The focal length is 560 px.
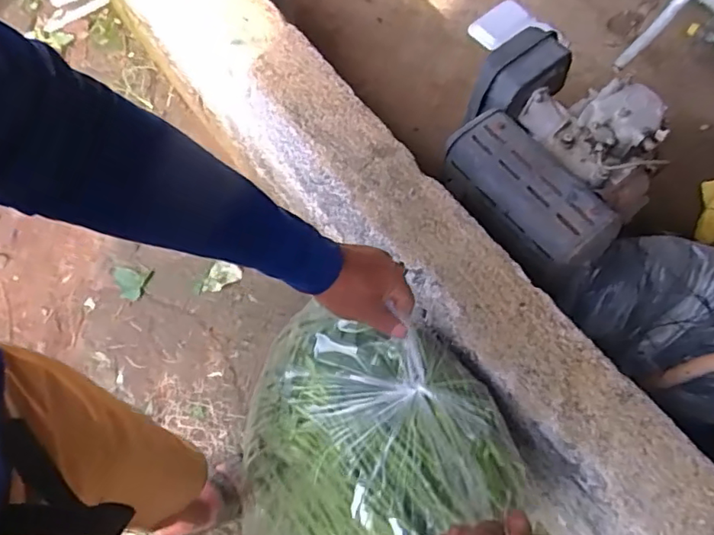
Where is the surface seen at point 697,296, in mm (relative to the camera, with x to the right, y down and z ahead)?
(537, 45, 884)

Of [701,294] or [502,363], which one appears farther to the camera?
[701,294]

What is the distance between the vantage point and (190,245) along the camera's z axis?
0.444m

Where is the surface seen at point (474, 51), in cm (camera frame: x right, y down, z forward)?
(30.5, -56.4, 146.1)

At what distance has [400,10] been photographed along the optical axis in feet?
5.003

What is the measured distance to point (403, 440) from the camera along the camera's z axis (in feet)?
1.868

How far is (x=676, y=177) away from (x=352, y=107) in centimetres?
100.8

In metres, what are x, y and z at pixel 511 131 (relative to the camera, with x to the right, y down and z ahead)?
(0.229, -0.201, 0.829)

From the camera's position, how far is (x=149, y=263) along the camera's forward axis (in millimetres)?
1392

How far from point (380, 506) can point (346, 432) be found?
85mm

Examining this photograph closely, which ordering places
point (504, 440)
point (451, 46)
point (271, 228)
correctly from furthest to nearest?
point (451, 46), point (504, 440), point (271, 228)

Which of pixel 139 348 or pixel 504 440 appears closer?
pixel 504 440

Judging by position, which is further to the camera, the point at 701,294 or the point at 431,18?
the point at 431,18

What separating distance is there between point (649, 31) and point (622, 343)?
69.9cm

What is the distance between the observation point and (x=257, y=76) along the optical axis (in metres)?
0.806

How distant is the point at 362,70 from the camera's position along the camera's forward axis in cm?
148.2

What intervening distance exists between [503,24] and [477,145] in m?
0.832

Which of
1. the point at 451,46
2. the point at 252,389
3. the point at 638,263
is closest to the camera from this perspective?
the point at 638,263

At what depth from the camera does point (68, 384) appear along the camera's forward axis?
21.60 inches

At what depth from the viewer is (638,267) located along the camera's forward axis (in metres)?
0.846

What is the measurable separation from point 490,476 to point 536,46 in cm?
65.7

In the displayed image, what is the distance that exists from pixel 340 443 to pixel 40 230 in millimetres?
1183

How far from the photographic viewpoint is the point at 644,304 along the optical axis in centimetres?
86.1
